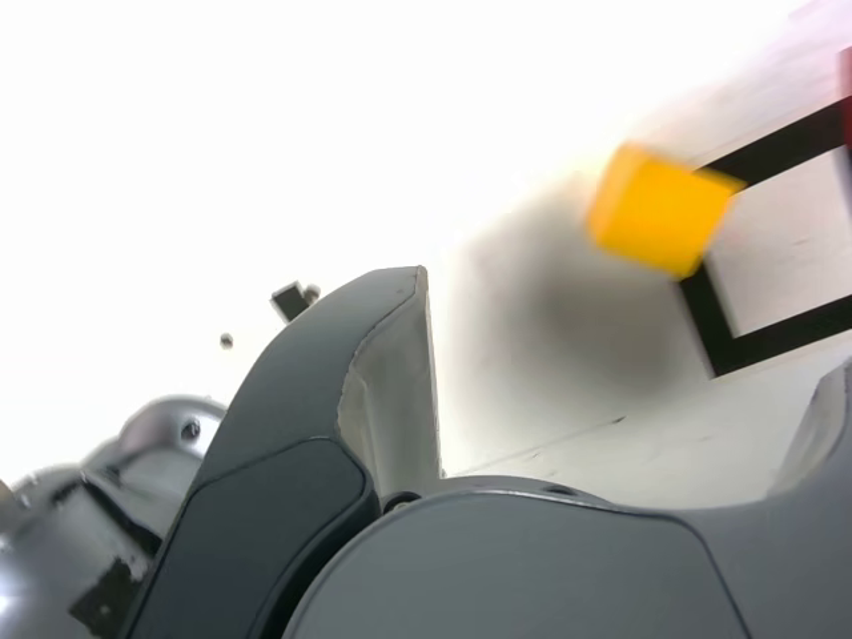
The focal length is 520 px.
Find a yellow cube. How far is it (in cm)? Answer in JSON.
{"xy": [655, 213], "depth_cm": 19.9}
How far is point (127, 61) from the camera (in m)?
0.25
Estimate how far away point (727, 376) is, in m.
0.27
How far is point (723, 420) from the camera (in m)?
0.28
